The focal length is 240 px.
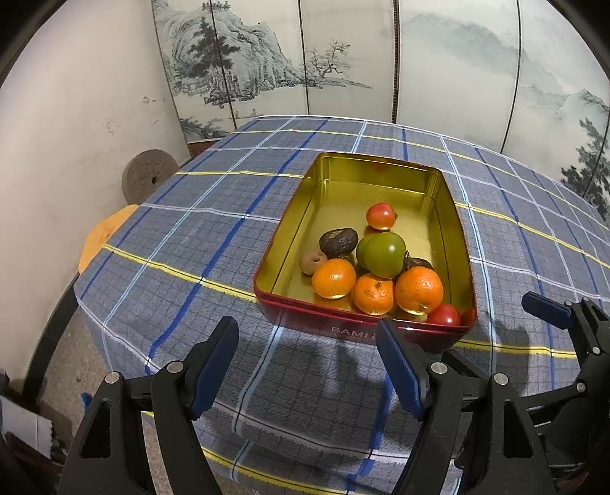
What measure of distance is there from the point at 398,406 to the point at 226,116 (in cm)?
157.3

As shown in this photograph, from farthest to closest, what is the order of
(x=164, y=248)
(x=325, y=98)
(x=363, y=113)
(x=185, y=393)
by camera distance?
(x=325, y=98) → (x=363, y=113) → (x=164, y=248) → (x=185, y=393)

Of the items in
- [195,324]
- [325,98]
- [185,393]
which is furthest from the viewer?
[325,98]

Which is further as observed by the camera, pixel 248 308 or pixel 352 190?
pixel 352 190

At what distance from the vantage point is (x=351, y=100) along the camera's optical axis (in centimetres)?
85.4

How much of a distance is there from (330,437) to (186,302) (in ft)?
0.618

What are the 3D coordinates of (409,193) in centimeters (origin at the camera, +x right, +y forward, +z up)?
(15.4, 31.2, 9.5)

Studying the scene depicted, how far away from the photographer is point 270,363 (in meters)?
0.179

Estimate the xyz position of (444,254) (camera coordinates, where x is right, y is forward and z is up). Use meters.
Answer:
(0.159, 0.234, 0.004)

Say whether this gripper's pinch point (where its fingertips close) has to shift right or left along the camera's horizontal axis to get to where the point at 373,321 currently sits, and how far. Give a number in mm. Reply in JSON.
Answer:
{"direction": "right", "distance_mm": 46}

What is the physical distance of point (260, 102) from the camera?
3.581 ft

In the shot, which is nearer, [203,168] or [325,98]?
[203,168]

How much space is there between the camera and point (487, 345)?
16.2 cm

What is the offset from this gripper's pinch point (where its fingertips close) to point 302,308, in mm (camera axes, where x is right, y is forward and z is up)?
(-2, 31, -1)

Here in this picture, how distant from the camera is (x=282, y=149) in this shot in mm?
438

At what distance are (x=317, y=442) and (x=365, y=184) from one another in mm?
321

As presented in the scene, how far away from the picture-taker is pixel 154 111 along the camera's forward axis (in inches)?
45.05

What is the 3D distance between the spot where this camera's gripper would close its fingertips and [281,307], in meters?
0.041

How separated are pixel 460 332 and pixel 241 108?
1465mm

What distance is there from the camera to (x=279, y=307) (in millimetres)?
168

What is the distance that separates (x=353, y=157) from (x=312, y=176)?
0.070 metres

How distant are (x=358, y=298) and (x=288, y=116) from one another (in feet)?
2.035

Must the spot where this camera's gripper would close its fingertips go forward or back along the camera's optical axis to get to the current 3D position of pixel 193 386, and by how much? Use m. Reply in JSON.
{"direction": "back", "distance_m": 0.067}

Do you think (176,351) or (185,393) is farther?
(176,351)

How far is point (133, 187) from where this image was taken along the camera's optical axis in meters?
1.151

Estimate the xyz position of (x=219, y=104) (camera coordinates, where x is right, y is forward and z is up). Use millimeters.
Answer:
(-529, 1154, 950)

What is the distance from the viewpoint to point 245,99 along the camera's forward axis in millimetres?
1100
